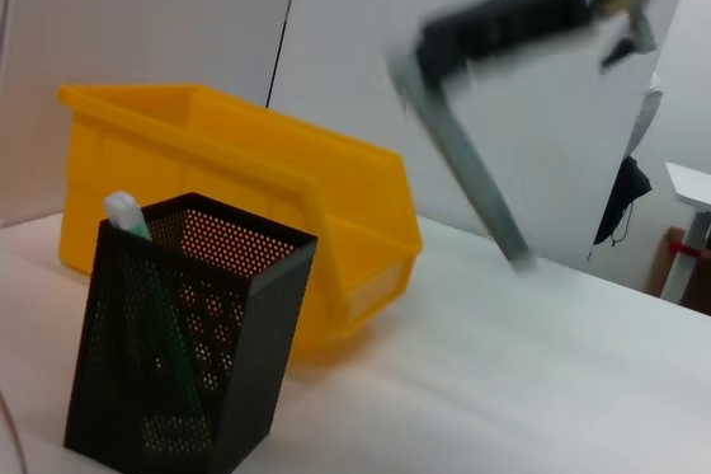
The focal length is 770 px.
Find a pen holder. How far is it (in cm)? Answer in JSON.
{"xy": [193, 310], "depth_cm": 31.6}
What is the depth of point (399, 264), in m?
0.521
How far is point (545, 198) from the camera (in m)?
0.851
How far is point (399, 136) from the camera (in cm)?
89.4
